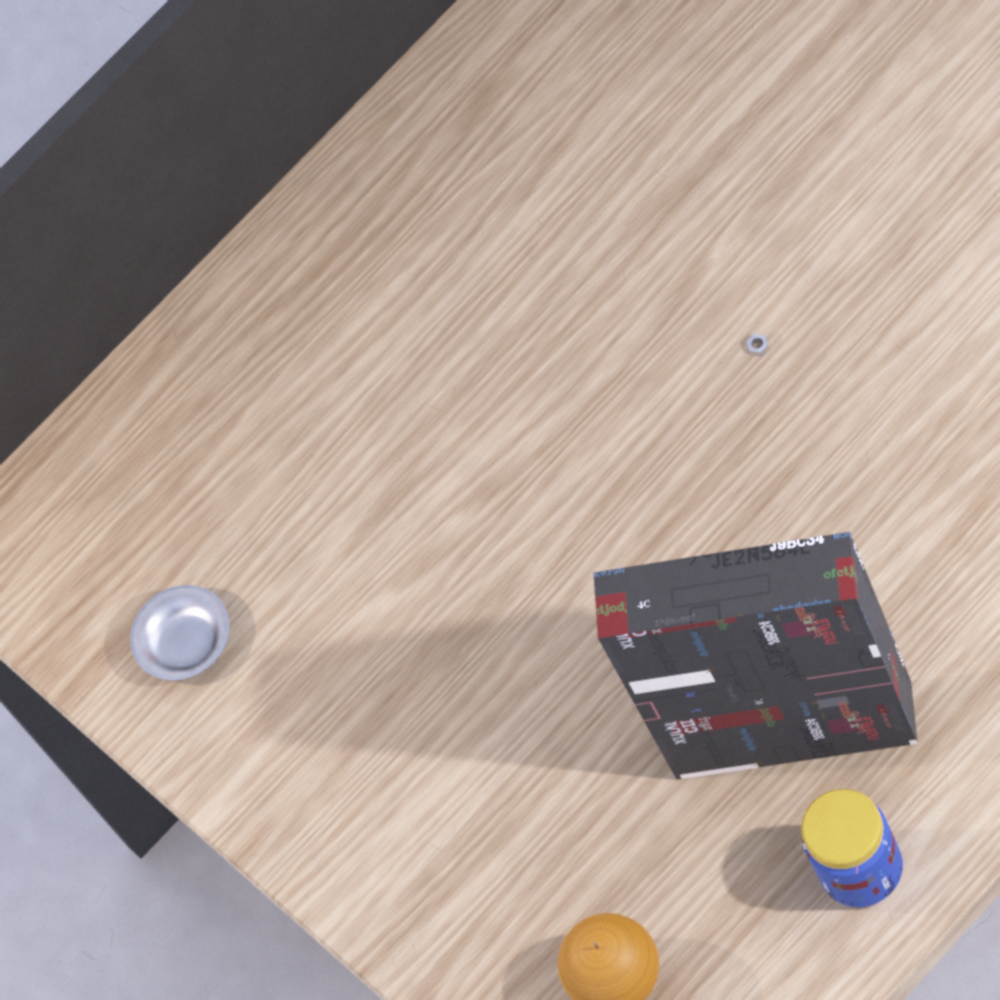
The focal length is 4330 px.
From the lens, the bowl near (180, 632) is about 3.62m away.
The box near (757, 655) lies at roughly 3.25m from the camera.
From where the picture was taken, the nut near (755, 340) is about 3.60m away.
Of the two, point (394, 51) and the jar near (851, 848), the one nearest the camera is the jar near (851, 848).
